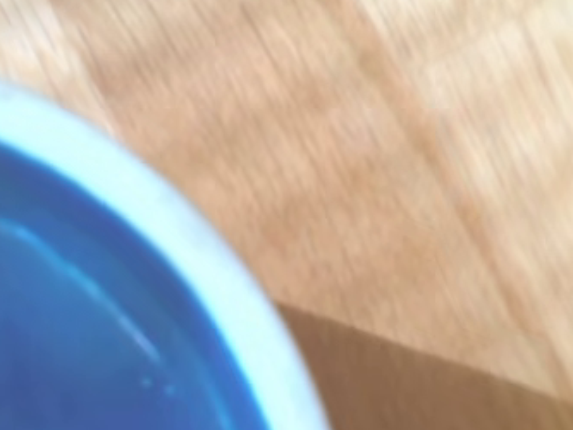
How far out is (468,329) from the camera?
0.650 ft

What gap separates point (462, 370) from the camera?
0.645 ft

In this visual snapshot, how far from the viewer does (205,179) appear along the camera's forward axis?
18.8 cm

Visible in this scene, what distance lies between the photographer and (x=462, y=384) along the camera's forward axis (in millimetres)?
196

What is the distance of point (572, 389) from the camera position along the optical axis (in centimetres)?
20.2
